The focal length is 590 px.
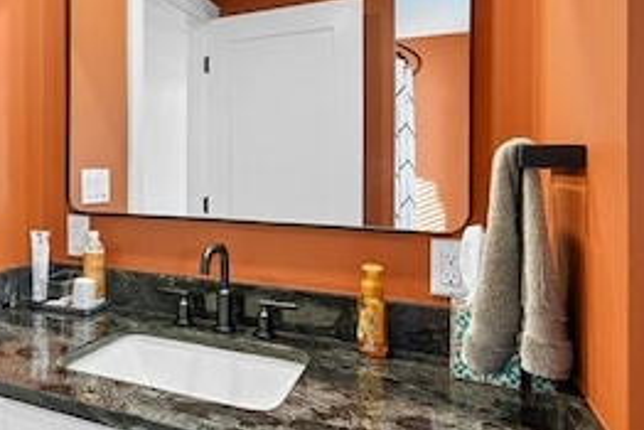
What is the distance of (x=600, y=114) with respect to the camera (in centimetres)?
83

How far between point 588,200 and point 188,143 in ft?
3.19

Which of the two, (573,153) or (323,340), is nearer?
(573,153)

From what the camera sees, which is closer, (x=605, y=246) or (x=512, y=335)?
(x=605, y=246)

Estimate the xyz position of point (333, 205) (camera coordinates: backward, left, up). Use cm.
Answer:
(-149, 0, 3)

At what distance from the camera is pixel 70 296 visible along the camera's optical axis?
5.19 ft

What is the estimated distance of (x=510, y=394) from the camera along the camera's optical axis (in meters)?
1.22

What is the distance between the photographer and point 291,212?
4.99 feet

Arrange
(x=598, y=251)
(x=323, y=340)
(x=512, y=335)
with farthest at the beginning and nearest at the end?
(x=323, y=340) → (x=512, y=335) → (x=598, y=251)

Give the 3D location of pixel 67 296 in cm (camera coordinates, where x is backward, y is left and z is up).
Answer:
(-161, 75, -24)

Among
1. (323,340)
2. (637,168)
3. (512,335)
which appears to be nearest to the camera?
(637,168)

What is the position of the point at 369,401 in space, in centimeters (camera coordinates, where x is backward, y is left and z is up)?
(-113, -6, -32)

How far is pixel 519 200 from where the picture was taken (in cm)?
99

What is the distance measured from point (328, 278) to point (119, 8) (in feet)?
3.12

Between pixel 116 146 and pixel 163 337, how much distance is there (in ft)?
1.88

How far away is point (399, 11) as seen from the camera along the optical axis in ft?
4.67

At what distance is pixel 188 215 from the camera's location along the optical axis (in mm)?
1580

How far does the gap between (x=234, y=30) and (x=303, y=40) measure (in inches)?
7.4

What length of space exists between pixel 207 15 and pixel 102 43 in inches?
13.6

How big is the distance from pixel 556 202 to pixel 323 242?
0.55m

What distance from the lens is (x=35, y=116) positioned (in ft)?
5.32

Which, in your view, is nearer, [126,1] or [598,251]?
[598,251]

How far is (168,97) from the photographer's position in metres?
1.57
